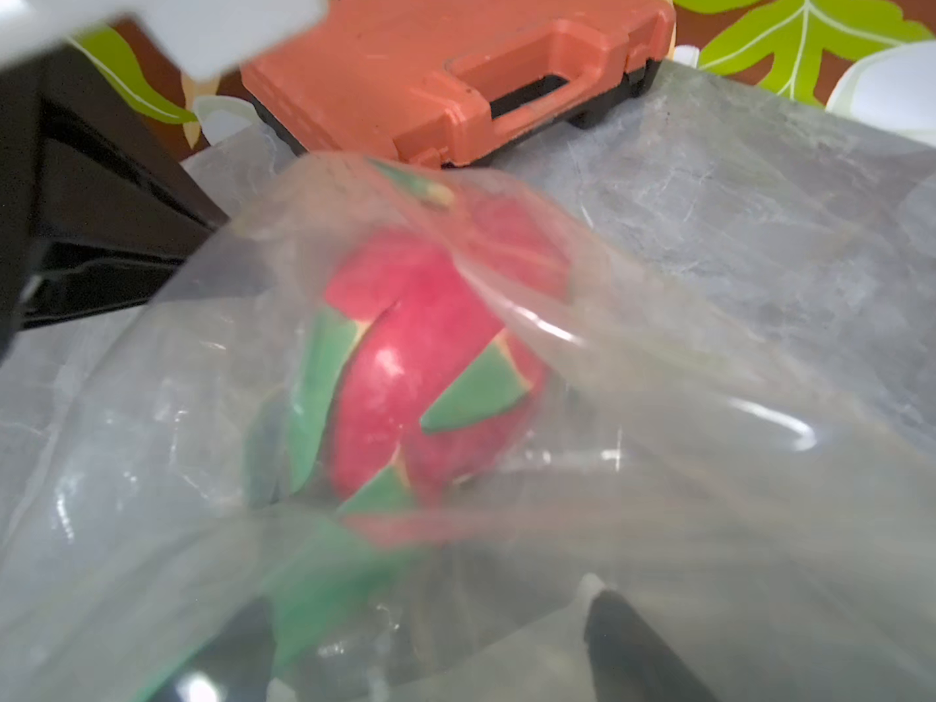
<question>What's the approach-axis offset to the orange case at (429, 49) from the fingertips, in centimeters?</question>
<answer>About 28.0 centimeters.</answer>
